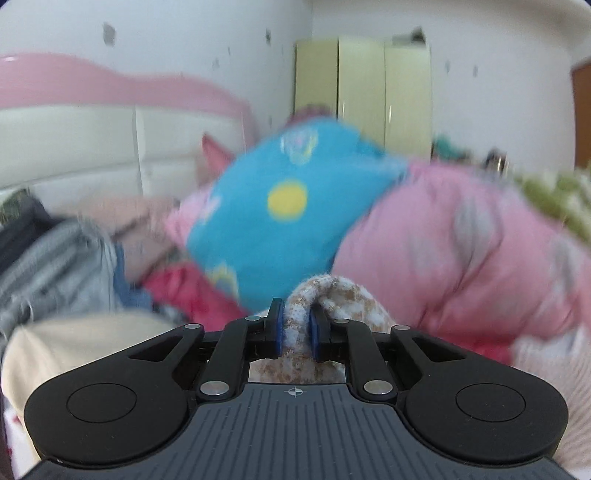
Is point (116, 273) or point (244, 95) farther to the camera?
point (244, 95)

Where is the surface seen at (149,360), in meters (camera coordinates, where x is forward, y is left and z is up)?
(0.075, 0.047, -0.038)

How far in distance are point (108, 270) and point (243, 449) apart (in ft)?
1.182

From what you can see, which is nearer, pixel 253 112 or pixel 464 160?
pixel 253 112

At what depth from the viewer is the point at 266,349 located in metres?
0.088

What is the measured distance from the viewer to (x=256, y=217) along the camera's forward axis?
15.29 inches

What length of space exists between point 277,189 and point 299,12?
7.087 feet

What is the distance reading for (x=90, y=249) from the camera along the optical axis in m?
0.298

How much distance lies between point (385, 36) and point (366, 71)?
0.692m

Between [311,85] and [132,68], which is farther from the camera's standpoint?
[311,85]

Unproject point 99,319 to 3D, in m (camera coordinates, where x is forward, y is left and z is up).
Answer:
(0.213, 0.191, -0.074)

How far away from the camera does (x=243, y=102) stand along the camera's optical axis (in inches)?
46.08

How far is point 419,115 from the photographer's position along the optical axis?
5.349 feet

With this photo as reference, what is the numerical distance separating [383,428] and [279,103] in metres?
1.805

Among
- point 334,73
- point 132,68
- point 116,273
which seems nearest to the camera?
point 116,273

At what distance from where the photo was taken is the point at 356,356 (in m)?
0.072

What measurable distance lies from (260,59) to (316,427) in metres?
1.691

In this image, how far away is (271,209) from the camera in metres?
0.386

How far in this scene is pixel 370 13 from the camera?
174.8 centimetres

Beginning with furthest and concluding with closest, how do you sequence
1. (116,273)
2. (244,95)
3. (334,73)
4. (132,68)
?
(334,73) > (244,95) > (132,68) > (116,273)

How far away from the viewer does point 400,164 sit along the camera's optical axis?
0.456 m

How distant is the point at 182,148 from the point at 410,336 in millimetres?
939

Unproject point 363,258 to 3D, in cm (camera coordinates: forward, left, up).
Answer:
(33.4, -8.3, -1.8)
